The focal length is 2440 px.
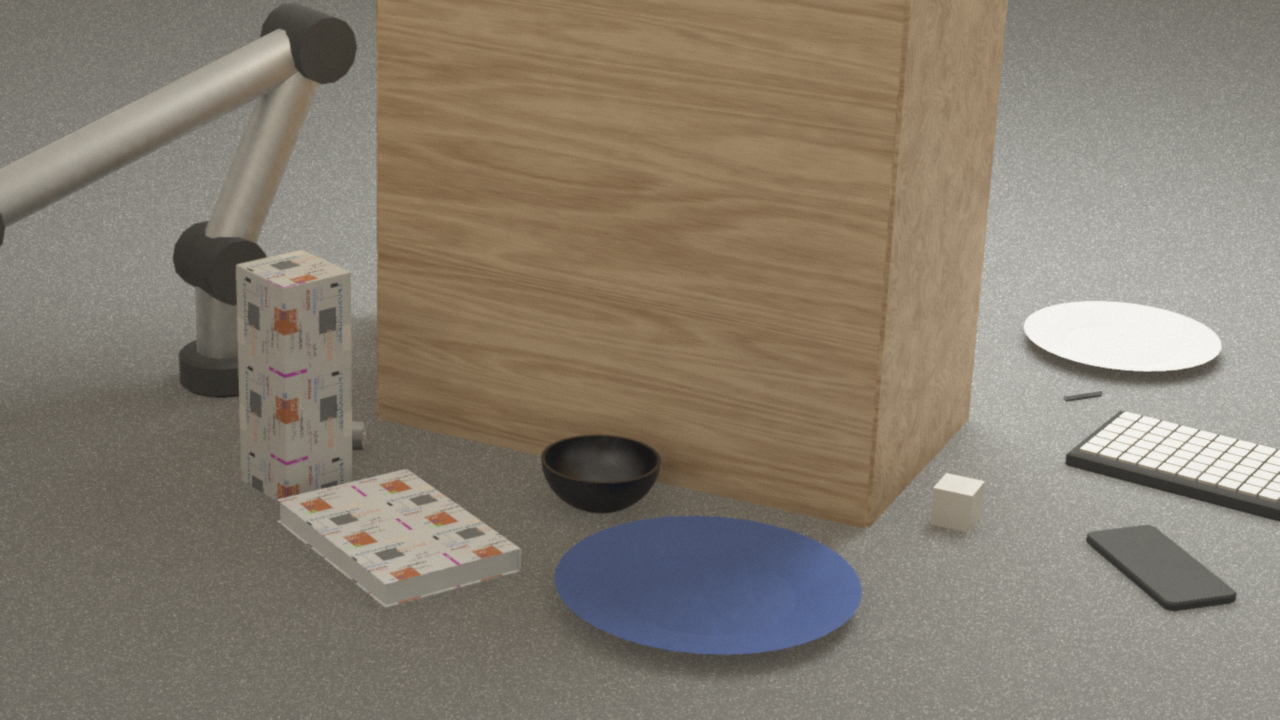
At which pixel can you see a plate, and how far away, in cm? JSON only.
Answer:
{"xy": [708, 585], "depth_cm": 199.2}

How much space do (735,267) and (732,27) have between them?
0.683 ft

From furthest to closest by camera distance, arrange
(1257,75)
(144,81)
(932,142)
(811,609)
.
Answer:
(1257,75)
(144,81)
(932,142)
(811,609)

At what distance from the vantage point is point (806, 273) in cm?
206.0

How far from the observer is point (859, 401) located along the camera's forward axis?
2077mm

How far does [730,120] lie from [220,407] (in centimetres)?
59.8

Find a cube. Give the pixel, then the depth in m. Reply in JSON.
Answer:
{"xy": [957, 502], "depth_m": 2.109}

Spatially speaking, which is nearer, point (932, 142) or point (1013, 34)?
point (932, 142)

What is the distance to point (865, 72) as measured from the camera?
197.9 centimetres

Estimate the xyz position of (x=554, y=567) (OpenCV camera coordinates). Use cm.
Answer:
(-7.1, 17.2, 202.1)

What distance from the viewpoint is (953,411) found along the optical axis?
2297mm

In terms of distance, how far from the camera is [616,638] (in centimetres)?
190.9

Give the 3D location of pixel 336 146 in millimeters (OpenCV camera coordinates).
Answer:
(-390, -274, 3132)

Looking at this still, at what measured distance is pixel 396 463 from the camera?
2.21 m

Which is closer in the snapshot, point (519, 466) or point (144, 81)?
point (519, 466)

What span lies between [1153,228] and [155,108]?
128.0 cm

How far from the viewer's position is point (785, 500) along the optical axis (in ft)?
7.02

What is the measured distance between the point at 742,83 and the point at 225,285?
56.8 cm

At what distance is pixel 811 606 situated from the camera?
195.3cm
